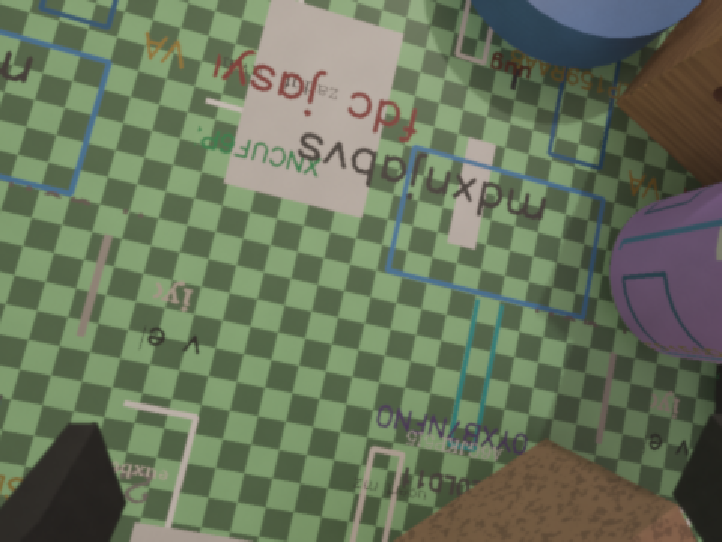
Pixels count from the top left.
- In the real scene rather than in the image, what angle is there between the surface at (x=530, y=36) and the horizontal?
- around 90 degrees
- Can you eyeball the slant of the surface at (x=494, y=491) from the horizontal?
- around 90 degrees
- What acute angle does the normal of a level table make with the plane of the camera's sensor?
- around 81 degrees
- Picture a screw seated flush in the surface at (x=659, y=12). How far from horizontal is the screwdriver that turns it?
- around 90 degrees
